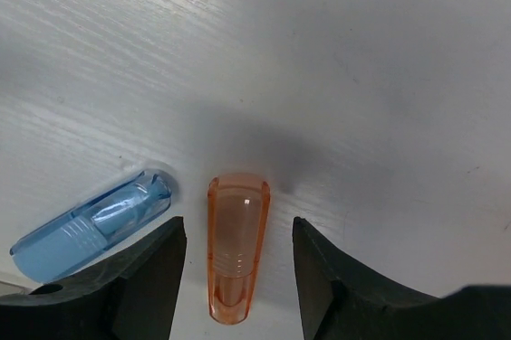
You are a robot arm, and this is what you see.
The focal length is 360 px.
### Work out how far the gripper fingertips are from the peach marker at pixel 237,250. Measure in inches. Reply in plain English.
The gap from the gripper tips to the peach marker at pixel 237,250 is around 0.7 inches.

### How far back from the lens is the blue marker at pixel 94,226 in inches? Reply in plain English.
The camera is separated from the blue marker at pixel 94,226 by 6.1 inches.

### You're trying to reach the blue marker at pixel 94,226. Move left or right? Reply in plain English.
Relative to the gripper, the blue marker at pixel 94,226 is on the left.

